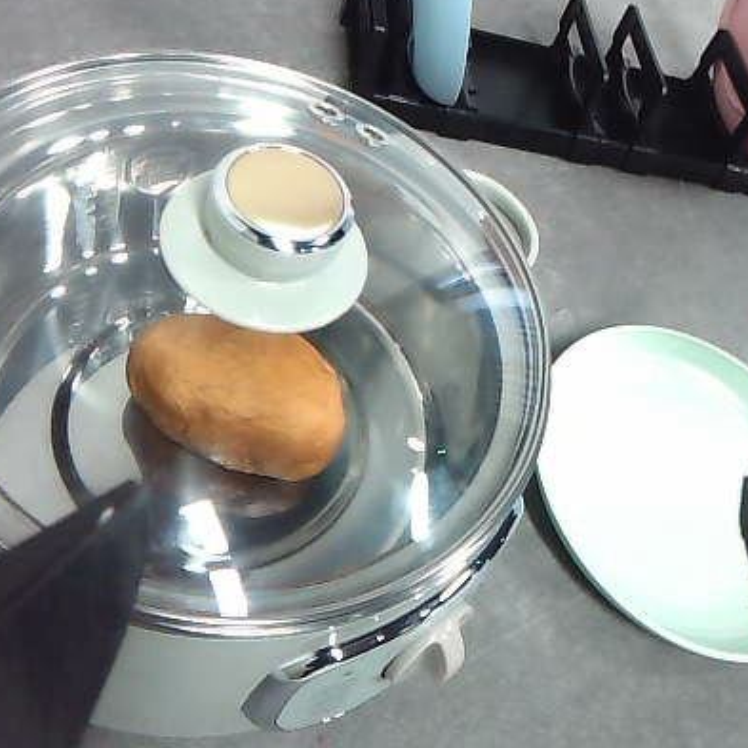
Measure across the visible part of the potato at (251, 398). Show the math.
True span ≈ 8.8 cm
Edges: (129, 372), (343, 419)
Apparent span = √((343 − 129)² + (419 − 372)²) = 219 px
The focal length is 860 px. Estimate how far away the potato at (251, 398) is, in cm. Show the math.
Depth = focal length × true span ÷ apparent span = 860 × 8.8 ÷ 219 = 34.6 cm
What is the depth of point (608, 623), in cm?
45.4
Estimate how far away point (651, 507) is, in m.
0.505
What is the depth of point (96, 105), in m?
0.345
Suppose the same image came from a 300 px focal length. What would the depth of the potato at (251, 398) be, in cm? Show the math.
Depth = focal length × true span ÷ apparent span = 300 × 8.8 ÷ 219 = 12.1 cm
